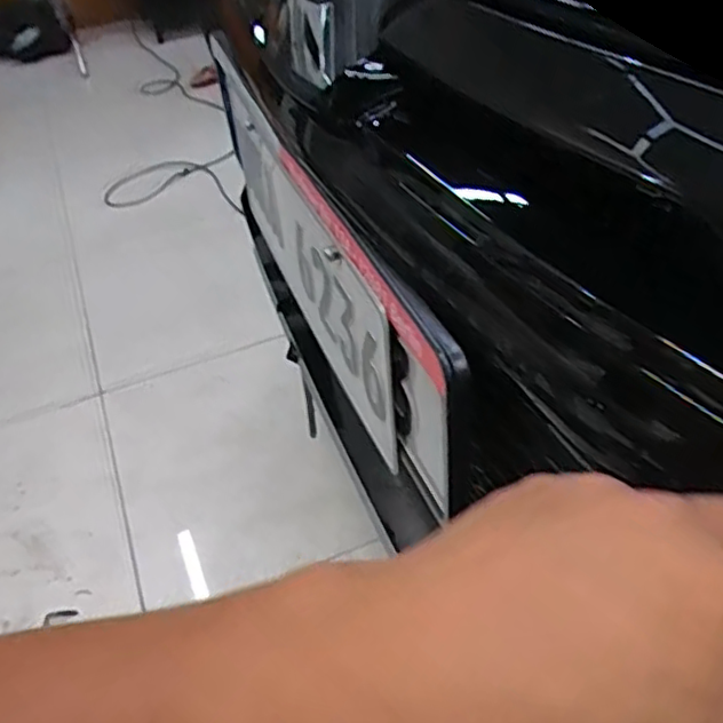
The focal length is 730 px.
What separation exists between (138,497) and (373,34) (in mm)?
1269

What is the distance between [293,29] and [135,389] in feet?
3.764

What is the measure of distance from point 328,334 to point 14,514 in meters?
1.123

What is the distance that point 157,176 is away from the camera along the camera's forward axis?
202.6cm

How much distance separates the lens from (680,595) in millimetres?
168

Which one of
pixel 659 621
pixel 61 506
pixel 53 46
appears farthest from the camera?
pixel 53 46

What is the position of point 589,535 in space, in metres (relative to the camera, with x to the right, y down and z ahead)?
(0.057, 0.044, 0.183)

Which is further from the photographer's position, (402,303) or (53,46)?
(53,46)

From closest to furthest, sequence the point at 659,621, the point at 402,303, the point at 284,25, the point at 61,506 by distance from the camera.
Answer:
the point at 659,621 < the point at 402,303 < the point at 284,25 < the point at 61,506

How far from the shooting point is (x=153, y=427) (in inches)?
58.25

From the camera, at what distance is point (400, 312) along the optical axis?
367 millimetres

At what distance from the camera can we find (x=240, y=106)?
1.956 feet

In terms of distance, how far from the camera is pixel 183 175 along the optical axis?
6.450ft

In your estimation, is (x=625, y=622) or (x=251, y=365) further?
(x=251, y=365)

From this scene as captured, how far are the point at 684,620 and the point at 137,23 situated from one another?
2647 mm

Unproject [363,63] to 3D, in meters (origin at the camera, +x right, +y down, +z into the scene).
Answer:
(0.001, -0.160, 0.393)

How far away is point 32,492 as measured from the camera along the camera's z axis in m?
1.405

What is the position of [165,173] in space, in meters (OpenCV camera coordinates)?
(-0.537, -0.515, 2.001)

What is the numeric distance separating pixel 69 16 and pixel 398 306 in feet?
7.237

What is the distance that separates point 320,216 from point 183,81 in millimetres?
2156

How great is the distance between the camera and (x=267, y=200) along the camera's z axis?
609 mm

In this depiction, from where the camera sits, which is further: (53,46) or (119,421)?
(53,46)

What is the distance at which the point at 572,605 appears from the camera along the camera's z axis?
0.172 metres
